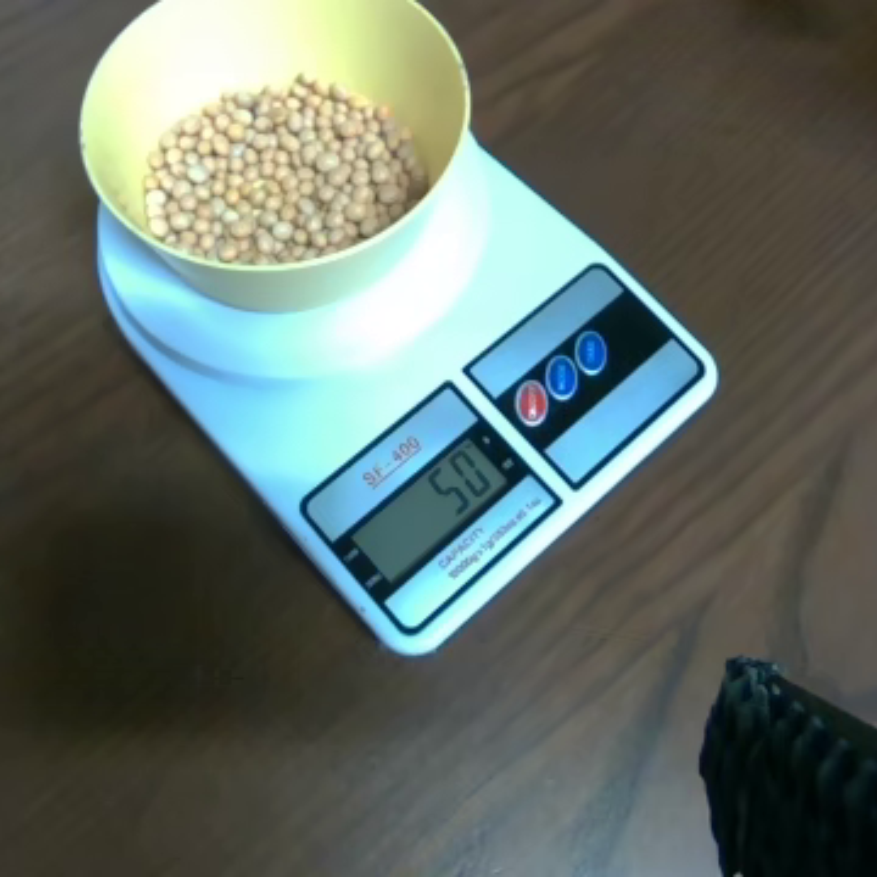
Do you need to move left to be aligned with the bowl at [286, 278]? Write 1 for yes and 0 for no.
1
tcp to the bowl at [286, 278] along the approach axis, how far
Close to 6.2 in.
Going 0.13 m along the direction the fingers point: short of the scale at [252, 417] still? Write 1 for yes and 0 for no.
1
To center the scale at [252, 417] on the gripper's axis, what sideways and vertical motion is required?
It's 1.2 in left and 1.5 in down.
